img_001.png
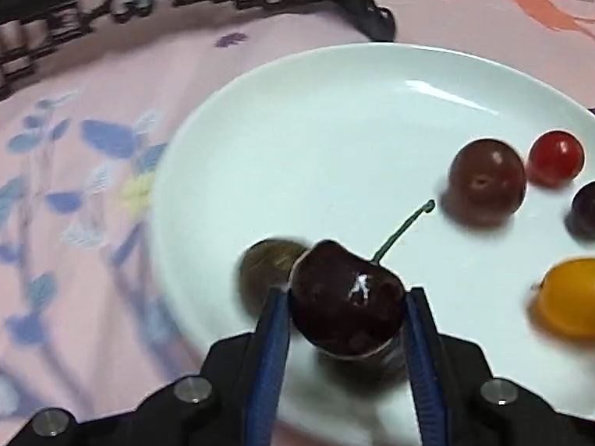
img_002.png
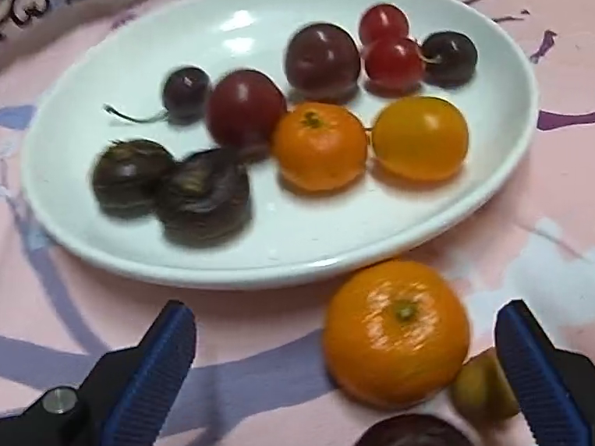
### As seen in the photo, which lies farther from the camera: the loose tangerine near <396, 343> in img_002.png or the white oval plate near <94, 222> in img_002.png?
the white oval plate

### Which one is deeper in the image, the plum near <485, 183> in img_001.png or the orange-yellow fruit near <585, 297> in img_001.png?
the plum

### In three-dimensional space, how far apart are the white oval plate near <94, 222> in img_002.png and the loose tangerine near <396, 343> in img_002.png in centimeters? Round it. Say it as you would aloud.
fourteen centimetres

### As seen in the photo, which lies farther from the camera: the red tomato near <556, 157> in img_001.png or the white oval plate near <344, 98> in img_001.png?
the white oval plate

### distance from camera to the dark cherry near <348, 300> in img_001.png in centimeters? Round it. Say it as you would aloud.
eleven centimetres

